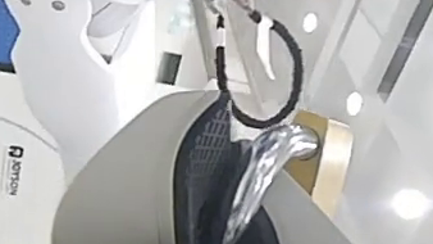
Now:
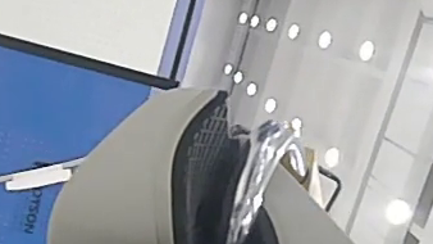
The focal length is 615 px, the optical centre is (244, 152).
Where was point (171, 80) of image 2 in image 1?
out of view
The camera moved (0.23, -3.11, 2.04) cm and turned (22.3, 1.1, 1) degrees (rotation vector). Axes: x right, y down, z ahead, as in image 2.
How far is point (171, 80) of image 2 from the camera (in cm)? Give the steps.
Same point in image 1: out of view, so can't triangulate
Estimated depth ≈ 319.2 cm
